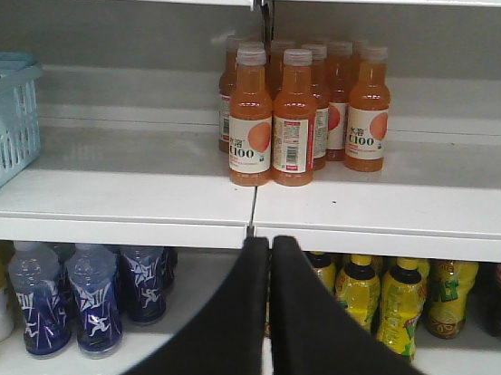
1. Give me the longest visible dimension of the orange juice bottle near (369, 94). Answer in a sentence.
I'd guess 19.2 cm.
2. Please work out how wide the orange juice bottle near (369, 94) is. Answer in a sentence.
I'd say 5.8 cm.
